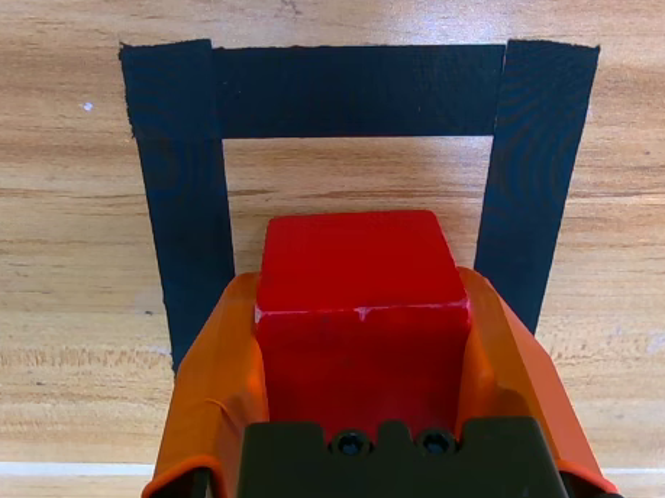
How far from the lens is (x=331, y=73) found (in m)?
0.124

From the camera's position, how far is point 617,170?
13.5 cm

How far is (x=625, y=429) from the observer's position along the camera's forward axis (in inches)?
6.92

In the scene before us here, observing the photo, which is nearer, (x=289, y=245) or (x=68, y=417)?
(x=289, y=245)

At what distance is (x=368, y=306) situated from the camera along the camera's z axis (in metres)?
0.105

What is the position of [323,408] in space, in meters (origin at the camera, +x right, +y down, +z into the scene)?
(-0.002, 0.033, 0.116)

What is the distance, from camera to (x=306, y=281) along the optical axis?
11.2 centimetres

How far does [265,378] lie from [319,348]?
0.043 ft

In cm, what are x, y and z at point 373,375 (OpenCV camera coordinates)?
(0.8, 2.5, 11.2)

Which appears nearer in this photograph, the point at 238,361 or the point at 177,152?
the point at 238,361

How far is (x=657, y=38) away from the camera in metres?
0.121

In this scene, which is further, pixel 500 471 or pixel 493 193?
pixel 493 193

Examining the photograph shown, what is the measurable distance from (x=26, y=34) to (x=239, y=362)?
0.275 ft

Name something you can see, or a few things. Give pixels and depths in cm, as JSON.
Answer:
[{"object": "red cube", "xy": [360, 304], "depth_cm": 10.6}]

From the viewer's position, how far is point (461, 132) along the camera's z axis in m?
0.131

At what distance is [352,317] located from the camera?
0.105 metres

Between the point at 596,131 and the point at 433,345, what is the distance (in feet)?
0.212

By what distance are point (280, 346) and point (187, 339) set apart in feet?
0.195
